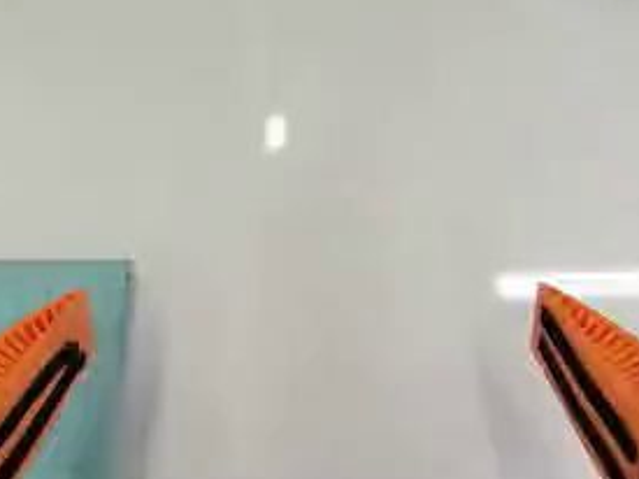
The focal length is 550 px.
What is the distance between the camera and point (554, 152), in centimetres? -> About 32.8 cm.
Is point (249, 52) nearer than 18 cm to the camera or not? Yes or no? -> No.
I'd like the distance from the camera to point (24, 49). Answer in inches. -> About 14.3 in.
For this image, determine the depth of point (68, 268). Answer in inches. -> About 10.6 in.
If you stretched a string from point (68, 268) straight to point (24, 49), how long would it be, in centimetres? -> About 19.1 cm.
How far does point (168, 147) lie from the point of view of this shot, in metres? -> About 0.321 m.
